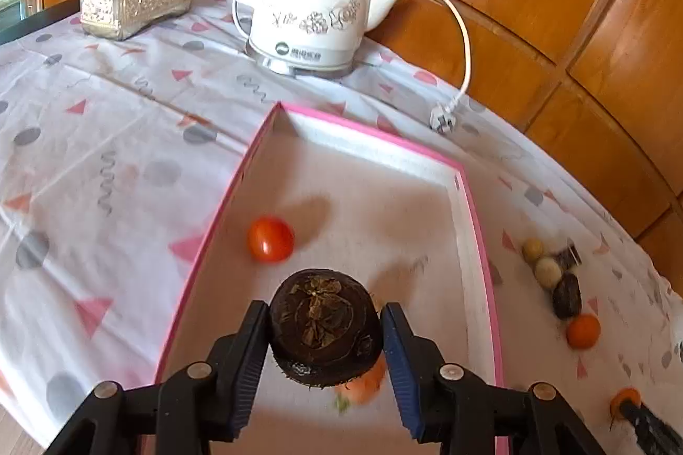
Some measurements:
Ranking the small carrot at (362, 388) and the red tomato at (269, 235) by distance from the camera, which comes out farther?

red tomato

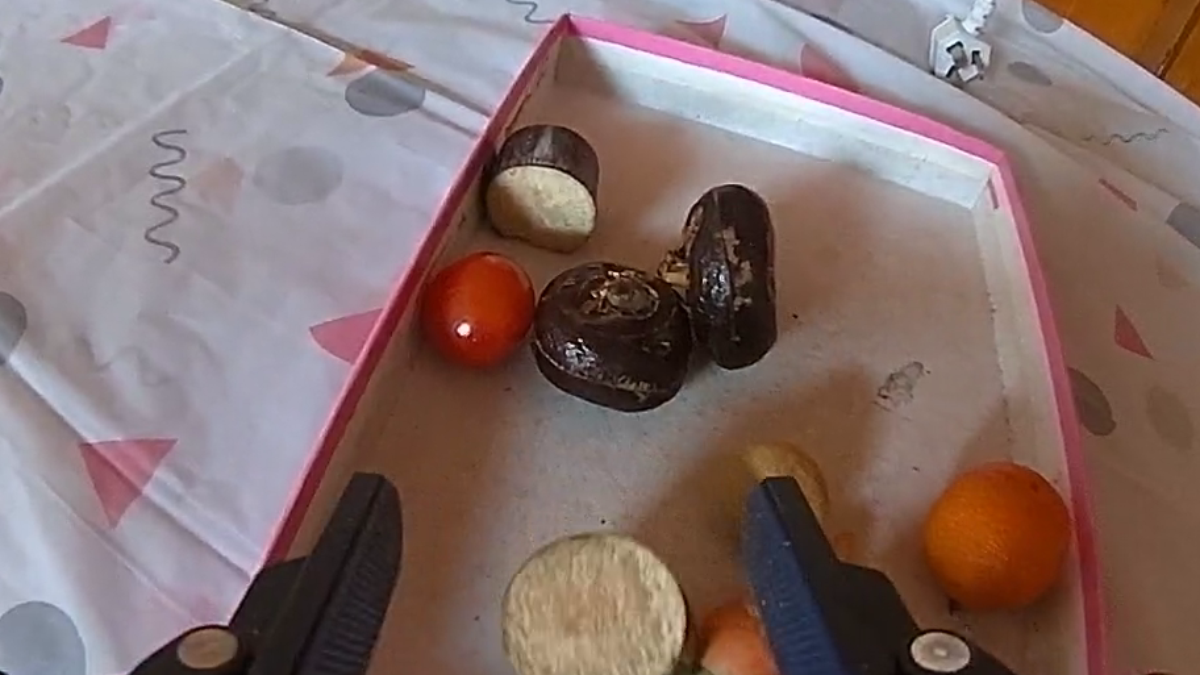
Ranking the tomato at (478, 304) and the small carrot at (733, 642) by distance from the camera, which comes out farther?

tomato

